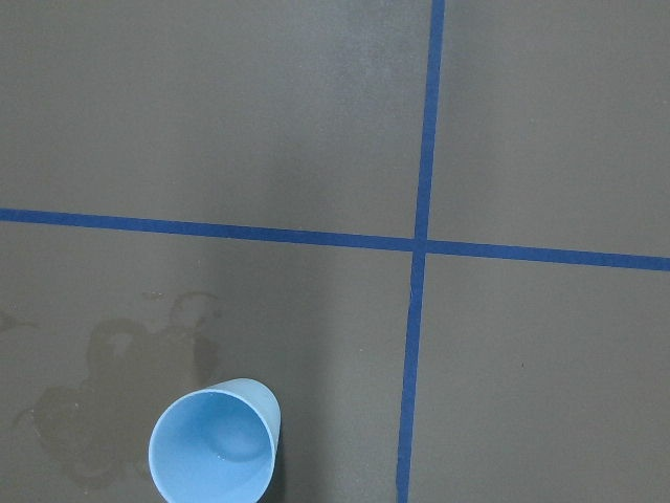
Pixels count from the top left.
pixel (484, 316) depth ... 0.367 m
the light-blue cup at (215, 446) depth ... 0.358 m
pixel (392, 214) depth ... 0.374 m
